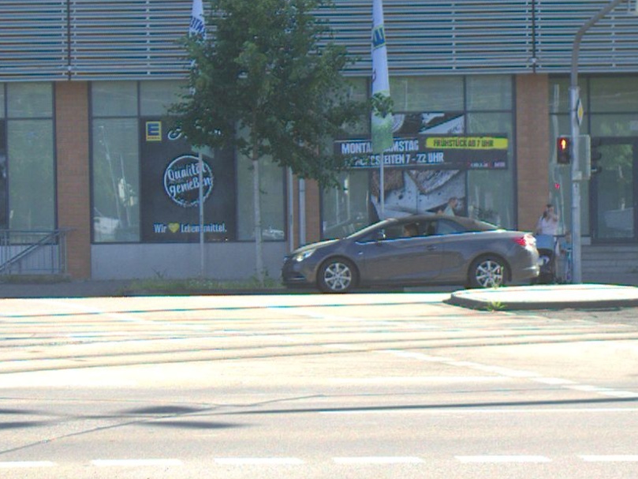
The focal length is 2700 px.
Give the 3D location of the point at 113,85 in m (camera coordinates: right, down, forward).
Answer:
(-4.81, -3.57, 63.08)

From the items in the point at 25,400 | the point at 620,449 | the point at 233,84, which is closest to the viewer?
the point at 620,449

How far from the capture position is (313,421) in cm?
1763

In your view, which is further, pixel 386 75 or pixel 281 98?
pixel 386 75

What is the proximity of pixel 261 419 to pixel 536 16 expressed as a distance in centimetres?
4541

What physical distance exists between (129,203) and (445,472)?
4871 centimetres

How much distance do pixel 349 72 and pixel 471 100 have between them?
34.2ft

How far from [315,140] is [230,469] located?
1582 inches

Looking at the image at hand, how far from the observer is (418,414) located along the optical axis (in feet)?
60.1

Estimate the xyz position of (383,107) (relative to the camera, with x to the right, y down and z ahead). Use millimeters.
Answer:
(1309, -2653, 54798)

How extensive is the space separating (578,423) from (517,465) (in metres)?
2.57

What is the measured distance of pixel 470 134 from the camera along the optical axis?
63.2 meters

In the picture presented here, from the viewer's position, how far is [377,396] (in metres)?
20.3

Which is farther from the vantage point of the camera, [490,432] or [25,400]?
[25,400]

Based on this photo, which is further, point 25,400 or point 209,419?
point 25,400

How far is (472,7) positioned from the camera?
62459 mm

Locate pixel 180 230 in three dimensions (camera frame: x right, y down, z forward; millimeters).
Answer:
(-3219, -223, 63102)

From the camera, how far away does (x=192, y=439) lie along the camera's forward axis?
16352mm

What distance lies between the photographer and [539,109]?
63093 millimetres

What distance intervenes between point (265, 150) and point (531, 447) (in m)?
47.2

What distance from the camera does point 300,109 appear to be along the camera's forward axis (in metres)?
54.0

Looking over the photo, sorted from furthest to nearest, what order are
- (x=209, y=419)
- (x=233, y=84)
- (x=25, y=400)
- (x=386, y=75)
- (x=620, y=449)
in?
1. (x=386, y=75)
2. (x=233, y=84)
3. (x=25, y=400)
4. (x=209, y=419)
5. (x=620, y=449)

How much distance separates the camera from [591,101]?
65.3 metres
